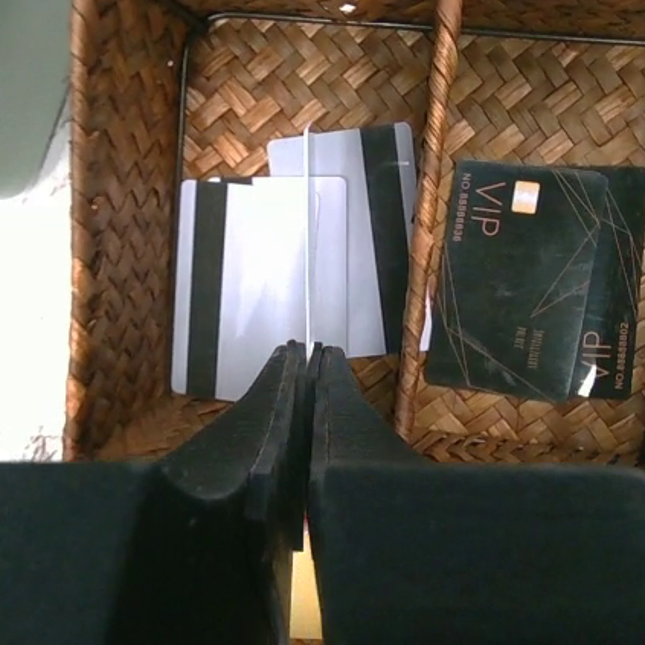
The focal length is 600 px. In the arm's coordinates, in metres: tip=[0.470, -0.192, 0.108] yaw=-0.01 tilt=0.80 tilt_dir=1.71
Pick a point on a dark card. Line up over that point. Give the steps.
Dark card: at (522, 226)
Spot straight below the gripper: (352, 317)
Offset right in the image ≈ 0.063 m
Offset up in the image ≈ 0.035 m
Image right, in the arm's axes = (cos(yaw), sin(yaw)) = (cos(-0.01), sin(-0.01)) = (1.000, -0.010)
Image up, in the arm's axes = (-sin(yaw), cos(yaw)) = (0.010, 1.000)
Move = offset right × image right + offset up × image up = 0.063 × (1.000, -0.010) + 0.035 × (0.010, 1.000) = (0.063, 0.034) m
New position = tip + move = (0.470, -0.192) + (0.063, 0.034) = (0.533, -0.158) m
Length of the move = √(0.063² + 0.034²) = 0.072 m
Lined up to begin with (within 0.02 m)? 0.072 ≥ 0.02, so no
